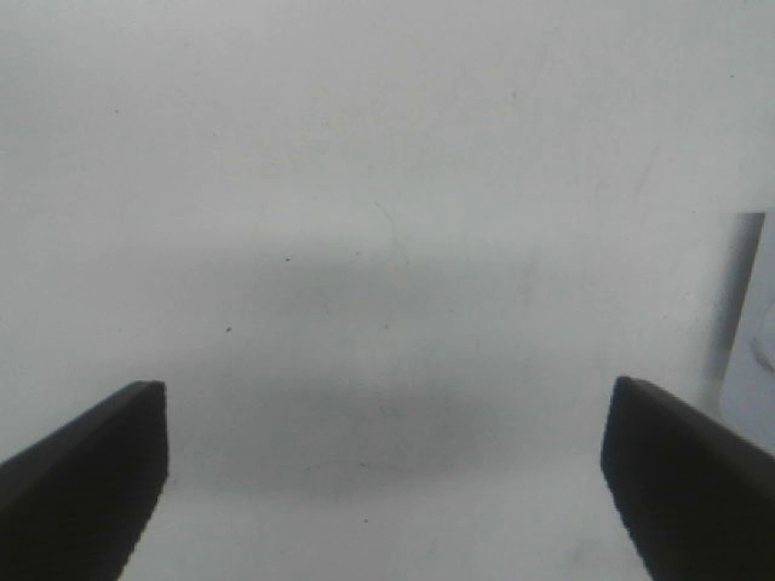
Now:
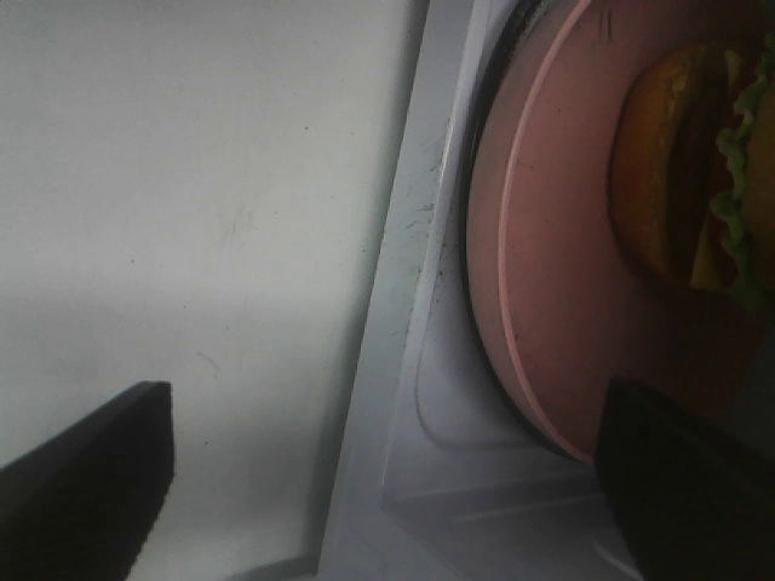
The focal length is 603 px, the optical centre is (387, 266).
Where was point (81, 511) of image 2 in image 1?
on the gripper
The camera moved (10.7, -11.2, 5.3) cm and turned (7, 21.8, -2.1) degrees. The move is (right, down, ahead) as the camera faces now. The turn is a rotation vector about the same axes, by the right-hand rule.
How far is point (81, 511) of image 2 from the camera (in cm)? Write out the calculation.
Match in image 1: it moves with the camera, so can't triangulate
Estimated depth ≈ 8.6 cm
